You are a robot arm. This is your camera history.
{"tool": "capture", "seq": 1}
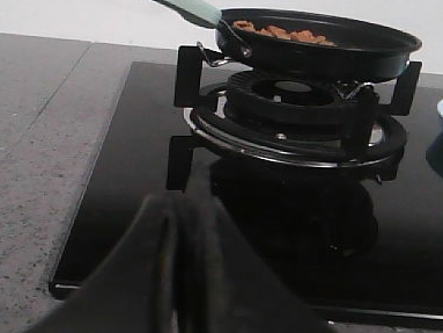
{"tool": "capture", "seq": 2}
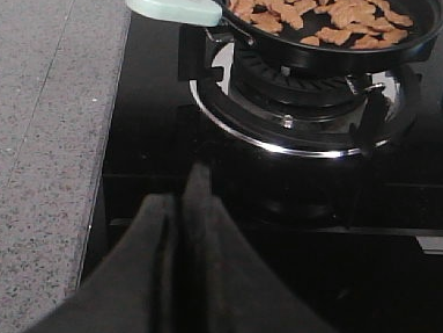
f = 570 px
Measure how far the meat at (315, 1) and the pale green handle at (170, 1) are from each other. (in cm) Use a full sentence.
The actual distance between the meat at (315, 1) and the pale green handle at (170, 1) is close to 16.0 cm.

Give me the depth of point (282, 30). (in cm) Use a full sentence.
Along the camera's viewing axis, point (282, 30) is 40.3 cm out.

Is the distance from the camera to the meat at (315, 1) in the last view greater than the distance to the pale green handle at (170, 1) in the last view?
Yes.

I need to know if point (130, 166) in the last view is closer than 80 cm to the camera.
Yes.

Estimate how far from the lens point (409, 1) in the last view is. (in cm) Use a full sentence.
Point (409, 1) in the last view appears at a camera distance of 43.3 cm.

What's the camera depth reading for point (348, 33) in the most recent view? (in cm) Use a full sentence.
The photo places point (348, 33) in the most recent view at a depth of 40.1 cm.

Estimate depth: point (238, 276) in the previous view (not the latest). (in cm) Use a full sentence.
The photo places point (238, 276) in the previous view (not the latest) at a depth of 8.8 cm.

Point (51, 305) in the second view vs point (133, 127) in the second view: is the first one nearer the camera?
Yes.

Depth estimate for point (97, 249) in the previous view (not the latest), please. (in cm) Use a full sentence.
The photo places point (97, 249) in the previous view (not the latest) at a depth of 28.8 cm.

